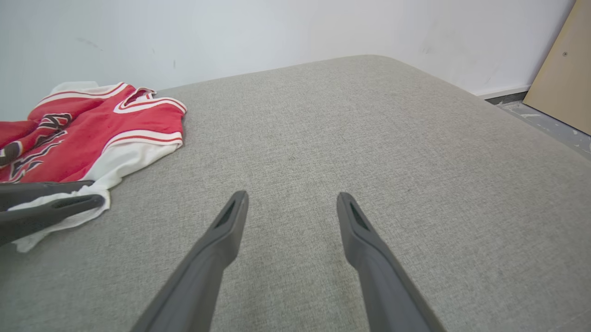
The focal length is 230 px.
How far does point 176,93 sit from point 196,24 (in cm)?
27.0

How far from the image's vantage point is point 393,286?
0.064 metres

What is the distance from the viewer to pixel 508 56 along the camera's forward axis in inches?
30.16

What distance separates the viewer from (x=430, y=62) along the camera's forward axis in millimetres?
712

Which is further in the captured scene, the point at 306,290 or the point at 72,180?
the point at 72,180

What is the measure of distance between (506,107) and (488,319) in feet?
3.817

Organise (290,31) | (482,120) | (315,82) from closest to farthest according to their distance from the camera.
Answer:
(482,120), (315,82), (290,31)

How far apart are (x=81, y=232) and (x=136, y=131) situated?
3.58 inches

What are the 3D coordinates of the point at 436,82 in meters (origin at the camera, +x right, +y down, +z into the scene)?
(0.207, -0.121, 0.319)

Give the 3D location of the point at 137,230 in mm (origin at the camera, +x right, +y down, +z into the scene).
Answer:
(-109, 45, 158)

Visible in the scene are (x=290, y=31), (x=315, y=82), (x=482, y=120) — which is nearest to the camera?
(x=482, y=120)

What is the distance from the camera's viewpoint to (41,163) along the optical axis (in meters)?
0.176

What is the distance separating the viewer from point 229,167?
19.7cm

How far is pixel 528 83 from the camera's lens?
87.9cm

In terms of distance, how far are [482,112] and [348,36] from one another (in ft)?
1.498

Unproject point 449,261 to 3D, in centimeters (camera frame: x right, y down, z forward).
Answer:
(9.7, 5.9, 13.7)

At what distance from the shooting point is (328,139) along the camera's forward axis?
0.710 ft

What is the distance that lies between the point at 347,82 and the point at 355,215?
0.268 m

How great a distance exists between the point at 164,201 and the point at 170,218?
18 millimetres

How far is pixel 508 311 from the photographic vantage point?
118mm

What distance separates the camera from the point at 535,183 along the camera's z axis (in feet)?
0.566

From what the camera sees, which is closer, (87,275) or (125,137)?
(87,275)
